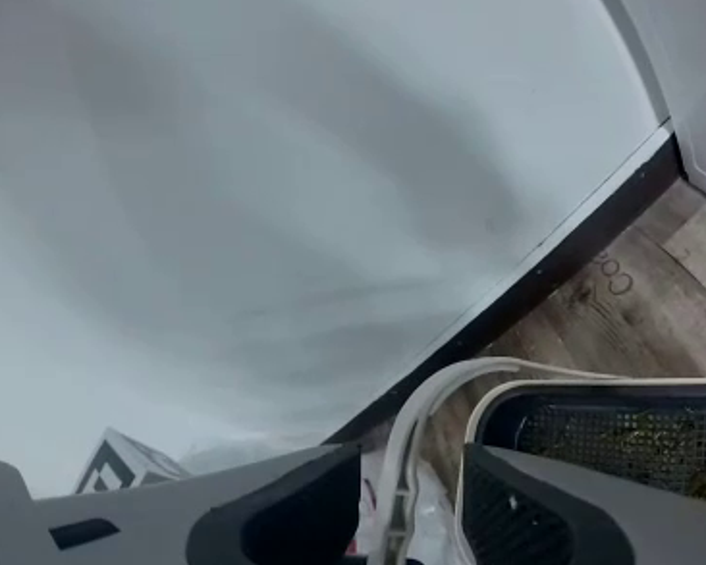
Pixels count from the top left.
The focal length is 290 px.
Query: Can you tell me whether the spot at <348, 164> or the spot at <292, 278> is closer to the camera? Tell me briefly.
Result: The spot at <348, 164>.
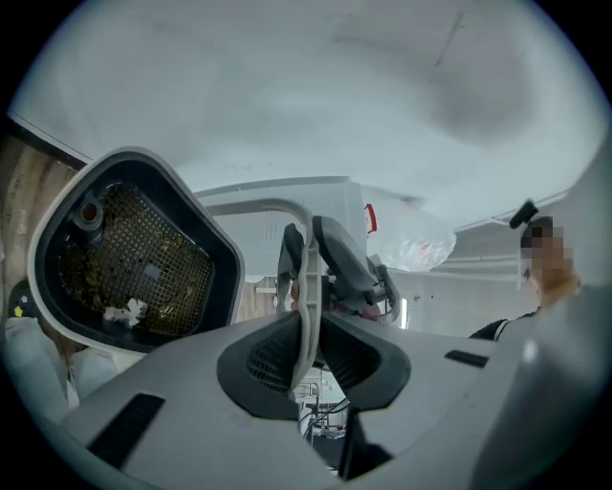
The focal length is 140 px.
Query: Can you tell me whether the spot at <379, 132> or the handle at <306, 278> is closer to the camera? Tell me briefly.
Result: The handle at <306, 278>.
